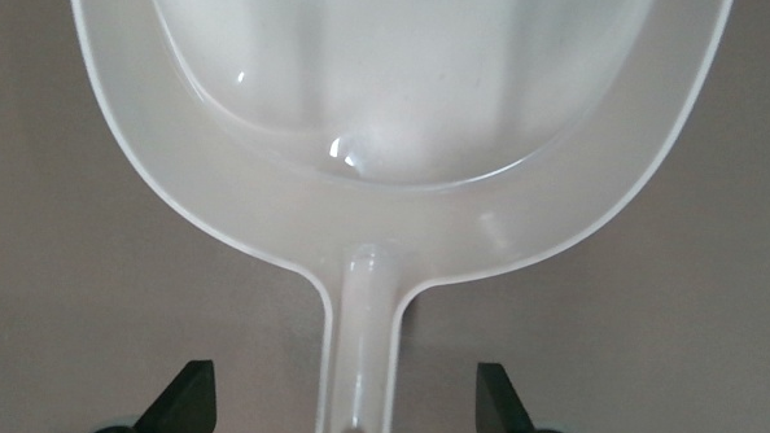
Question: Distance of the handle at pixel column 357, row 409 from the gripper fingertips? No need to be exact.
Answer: The gap is 5 centimetres.

